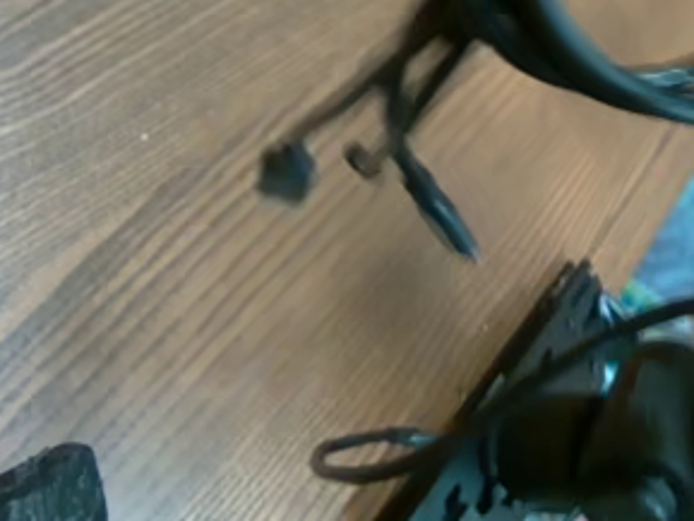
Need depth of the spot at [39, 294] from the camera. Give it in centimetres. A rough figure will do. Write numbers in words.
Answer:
thirty-three centimetres
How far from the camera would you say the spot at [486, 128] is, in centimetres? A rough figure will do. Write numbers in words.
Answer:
fifty-one centimetres
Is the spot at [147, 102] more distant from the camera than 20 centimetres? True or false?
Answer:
true
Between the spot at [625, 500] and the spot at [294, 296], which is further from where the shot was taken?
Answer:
the spot at [294, 296]
